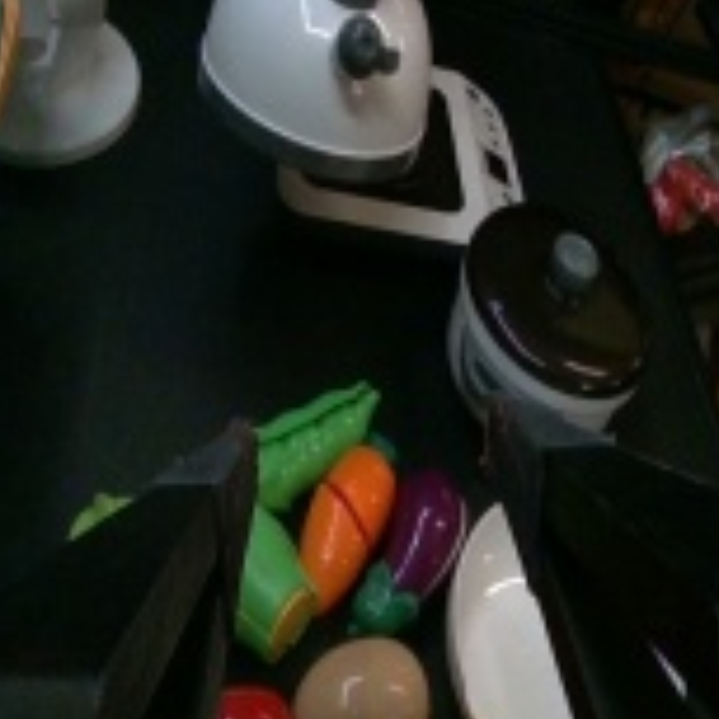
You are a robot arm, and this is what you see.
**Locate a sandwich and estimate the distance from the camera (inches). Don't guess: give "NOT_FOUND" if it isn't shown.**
NOT_FOUND

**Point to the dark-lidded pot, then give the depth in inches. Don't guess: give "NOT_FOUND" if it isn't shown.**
(552, 326), 16.3 in

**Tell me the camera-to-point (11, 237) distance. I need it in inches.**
17.0 in

